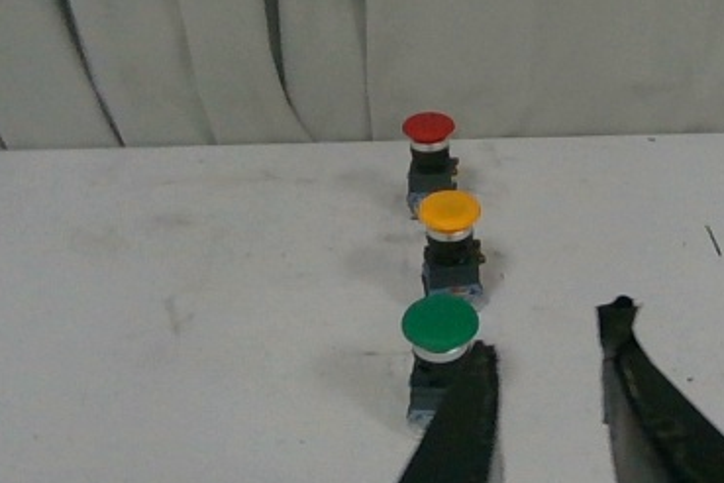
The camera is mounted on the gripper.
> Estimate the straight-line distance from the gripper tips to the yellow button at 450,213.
14.8 in.
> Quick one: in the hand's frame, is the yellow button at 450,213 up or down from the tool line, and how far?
Down: 7.4 in.
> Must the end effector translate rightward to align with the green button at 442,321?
Nope.
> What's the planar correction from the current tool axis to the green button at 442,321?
Left: 0.6 in, then down: 7.3 in.
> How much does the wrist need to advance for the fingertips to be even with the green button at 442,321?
8.9 in.
